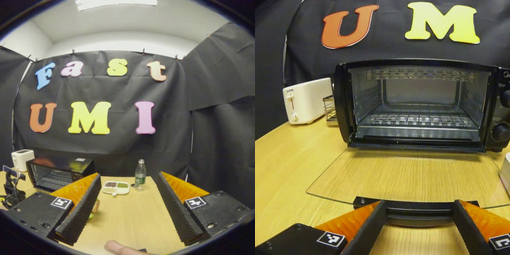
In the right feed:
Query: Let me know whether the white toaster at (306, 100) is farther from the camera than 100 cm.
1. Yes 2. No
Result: 2
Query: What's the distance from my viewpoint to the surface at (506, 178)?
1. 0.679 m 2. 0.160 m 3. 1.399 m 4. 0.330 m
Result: 2
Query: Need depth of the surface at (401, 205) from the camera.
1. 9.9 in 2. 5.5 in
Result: 2
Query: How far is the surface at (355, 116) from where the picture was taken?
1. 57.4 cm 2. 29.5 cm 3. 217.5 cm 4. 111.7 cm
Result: 2
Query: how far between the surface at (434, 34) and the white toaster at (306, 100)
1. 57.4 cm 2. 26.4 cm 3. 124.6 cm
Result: 1
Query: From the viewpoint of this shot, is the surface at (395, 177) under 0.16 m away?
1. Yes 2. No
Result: 2
